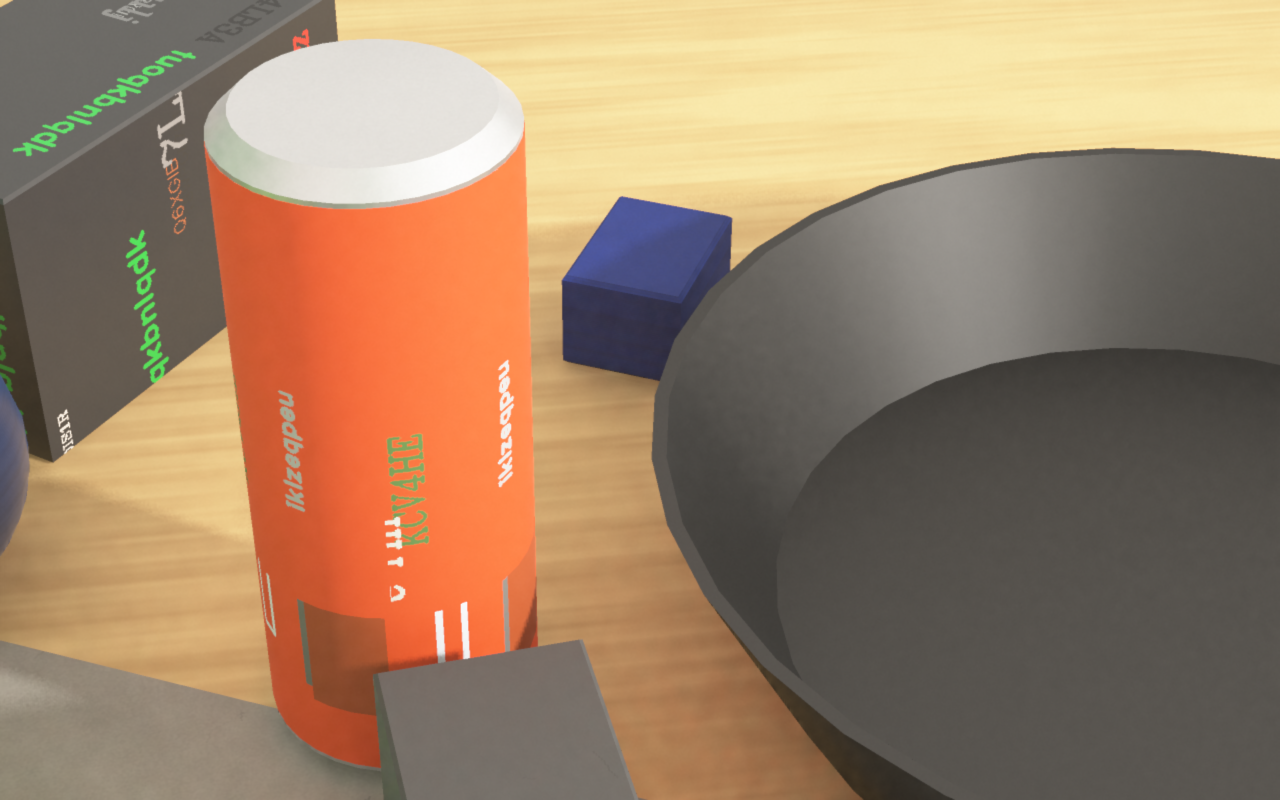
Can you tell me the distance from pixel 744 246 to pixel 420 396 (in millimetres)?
226

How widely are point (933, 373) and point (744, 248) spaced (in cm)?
7.9

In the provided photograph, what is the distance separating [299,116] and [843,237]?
183mm

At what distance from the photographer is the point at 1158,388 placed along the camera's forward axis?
51.3cm

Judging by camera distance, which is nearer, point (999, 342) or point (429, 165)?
point (429, 165)

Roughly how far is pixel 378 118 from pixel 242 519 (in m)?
0.15

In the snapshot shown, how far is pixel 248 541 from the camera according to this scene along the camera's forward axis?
0.47m

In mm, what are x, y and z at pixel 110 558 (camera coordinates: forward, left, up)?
(466, 115, -35)

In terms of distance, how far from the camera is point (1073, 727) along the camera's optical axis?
42.1 centimetres

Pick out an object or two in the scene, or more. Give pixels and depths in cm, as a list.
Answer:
- can (378, 367): 35.4 cm

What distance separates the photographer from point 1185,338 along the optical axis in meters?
0.53

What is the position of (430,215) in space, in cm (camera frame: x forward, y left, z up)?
(34.0, 3.3, 2.9)

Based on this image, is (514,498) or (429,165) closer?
(429,165)

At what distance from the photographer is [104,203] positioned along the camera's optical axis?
18.93 inches

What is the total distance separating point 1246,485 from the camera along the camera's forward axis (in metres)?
0.48

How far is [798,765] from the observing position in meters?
0.42

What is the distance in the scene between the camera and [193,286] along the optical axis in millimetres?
520

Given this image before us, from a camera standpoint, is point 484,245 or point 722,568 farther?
point 722,568
